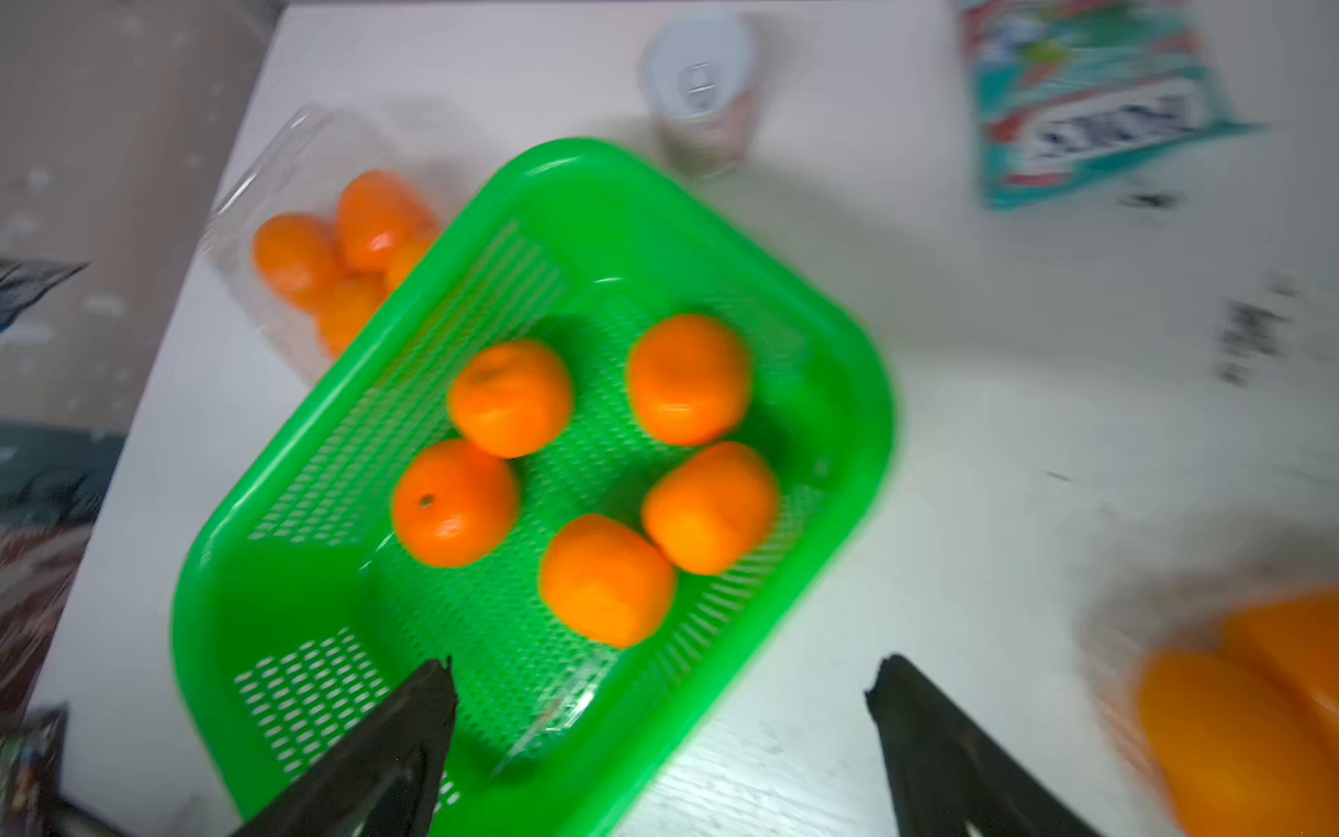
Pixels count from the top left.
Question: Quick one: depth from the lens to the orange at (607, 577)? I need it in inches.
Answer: ~9.7 in

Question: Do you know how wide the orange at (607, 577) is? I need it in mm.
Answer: ~76 mm

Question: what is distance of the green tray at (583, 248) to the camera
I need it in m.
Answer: ~0.324 m

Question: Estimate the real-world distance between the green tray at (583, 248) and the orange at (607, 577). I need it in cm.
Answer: ~20.3 cm

